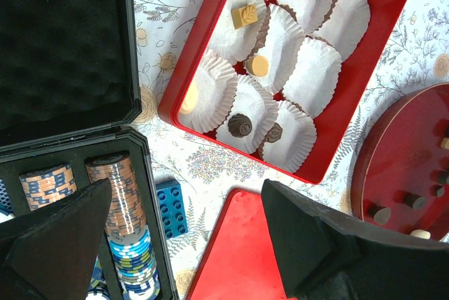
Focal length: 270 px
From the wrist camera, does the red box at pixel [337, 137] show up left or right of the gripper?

right

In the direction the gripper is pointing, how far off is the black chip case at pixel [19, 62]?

approx. 3.2 inches

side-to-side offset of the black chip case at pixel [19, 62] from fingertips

left: 4.5 inches

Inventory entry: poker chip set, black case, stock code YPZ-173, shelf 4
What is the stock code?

YPZ-173

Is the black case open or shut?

The black case is open.

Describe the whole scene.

A patterned tablecloth holds a red box with white paper liners and small pieces inside, next to an open black case with stacks of poker chips. A blue toy brick and a flat red rectangular item lie nearby, and a round red tray or lid with small pieces is at the right. Dark gripper fingers reach in from the bottom.

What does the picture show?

It shows a gripper's view of a table with a case of poker chips, a red box with paper liners, and other small items.

